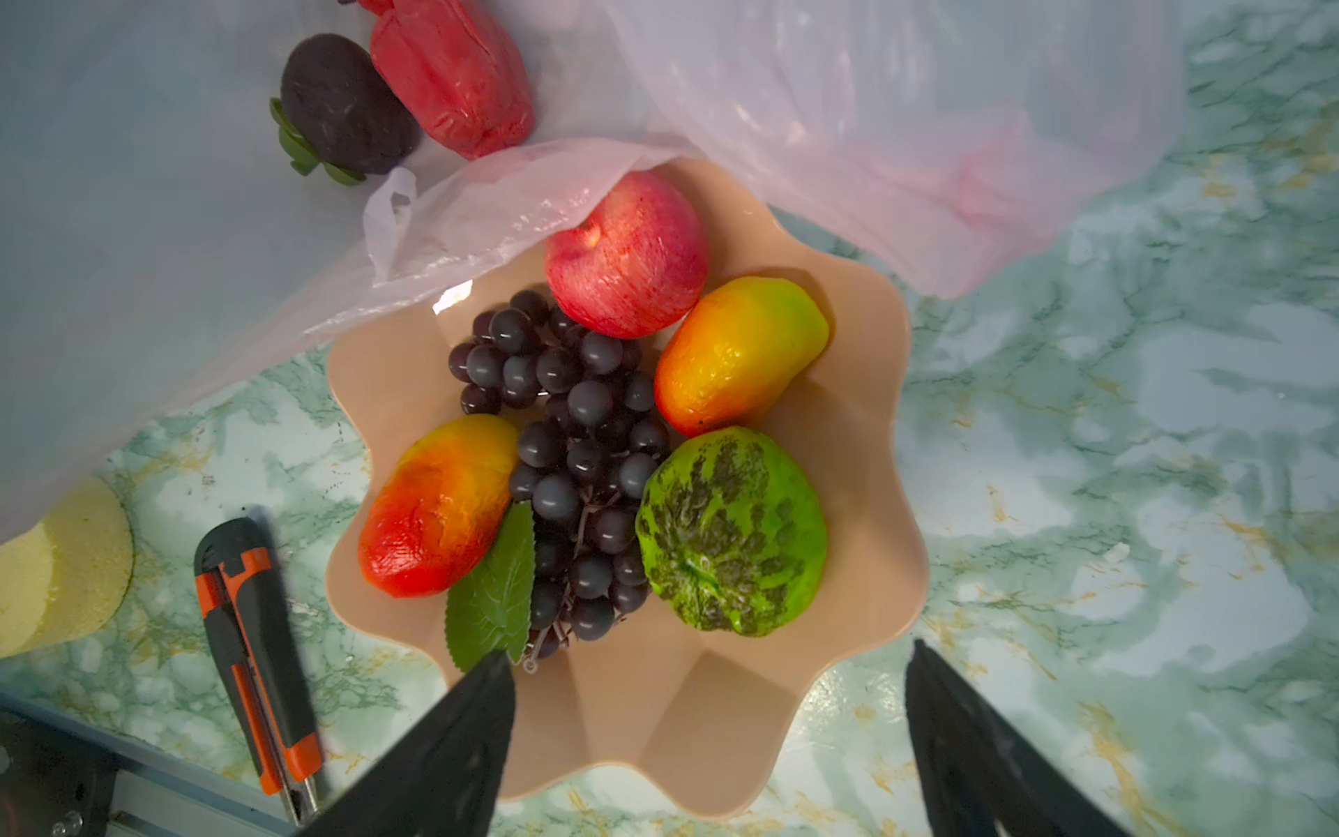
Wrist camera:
[request] Which object has the greater depth, the green fruit at (731, 532) or the salmon bowl?
[reply] Of the two, the green fruit at (731, 532) and the salmon bowl, the farther is the salmon bowl.
[request] Looking at the picture, what's the actual width of the green fruit at (731, 532)?
[reply] Measured across, the green fruit at (731, 532) comes to 6.6 centimetres.
[request] Range to the dark fruit at (347, 105)?
[reply] Seen from the camera, the dark fruit at (347, 105) lies at a depth of 23.8 centimetres.
[request] How far off is the red fruit at (452, 72) from whoever took this picture?
[reply] By my estimate, the red fruit at (452, 72) is 22.3 centimetres from the camera.
